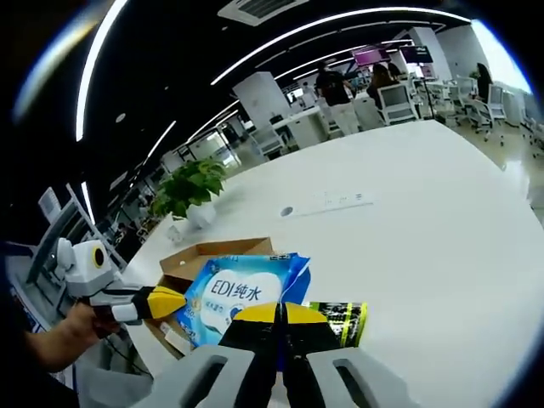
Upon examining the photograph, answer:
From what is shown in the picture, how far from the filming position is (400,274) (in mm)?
227

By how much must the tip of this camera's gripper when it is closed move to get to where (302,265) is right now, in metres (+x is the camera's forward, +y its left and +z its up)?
(0.015, -0.006, 0.017)

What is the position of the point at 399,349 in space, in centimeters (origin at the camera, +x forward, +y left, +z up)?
(14.5, -15.1, -16.7)

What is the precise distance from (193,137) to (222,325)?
265.63 inches

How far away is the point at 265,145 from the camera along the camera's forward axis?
317.8 centimetres

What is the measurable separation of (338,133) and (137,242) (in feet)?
12.443

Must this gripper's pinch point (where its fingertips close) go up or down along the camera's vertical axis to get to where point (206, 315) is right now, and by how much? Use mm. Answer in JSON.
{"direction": "down", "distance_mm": 44}

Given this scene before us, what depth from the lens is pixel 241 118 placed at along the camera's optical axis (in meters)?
5.254

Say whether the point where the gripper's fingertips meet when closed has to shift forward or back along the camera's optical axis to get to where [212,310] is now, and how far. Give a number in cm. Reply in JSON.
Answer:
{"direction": "forward", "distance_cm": 2.8}

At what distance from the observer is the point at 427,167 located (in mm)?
358

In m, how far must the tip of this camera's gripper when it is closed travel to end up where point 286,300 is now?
0.009

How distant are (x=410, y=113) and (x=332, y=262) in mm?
2502

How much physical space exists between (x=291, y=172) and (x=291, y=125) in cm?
247.7

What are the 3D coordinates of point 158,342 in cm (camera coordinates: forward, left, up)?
(33.1, 34.5, -34.9)

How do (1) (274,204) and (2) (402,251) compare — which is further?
(1) (274,204)

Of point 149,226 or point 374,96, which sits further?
point 149,226

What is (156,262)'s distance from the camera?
2.594 ft

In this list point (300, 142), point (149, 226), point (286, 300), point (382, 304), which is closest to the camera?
point (286, 300)

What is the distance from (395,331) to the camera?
6.63 inches

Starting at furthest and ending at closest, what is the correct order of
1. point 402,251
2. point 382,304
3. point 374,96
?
point 374,96 → point 402,251 → point 382,304

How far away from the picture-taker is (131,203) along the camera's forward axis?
14.949 ft

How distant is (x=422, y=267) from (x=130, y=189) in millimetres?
7010

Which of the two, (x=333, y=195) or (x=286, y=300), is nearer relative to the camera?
(x=286, y=300)

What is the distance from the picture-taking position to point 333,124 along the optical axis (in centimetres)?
256.7

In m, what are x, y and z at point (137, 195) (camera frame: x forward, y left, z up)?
(4.729, 4.933, 0.827)

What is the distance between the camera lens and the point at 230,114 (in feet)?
16.990

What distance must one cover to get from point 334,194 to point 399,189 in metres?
0.182
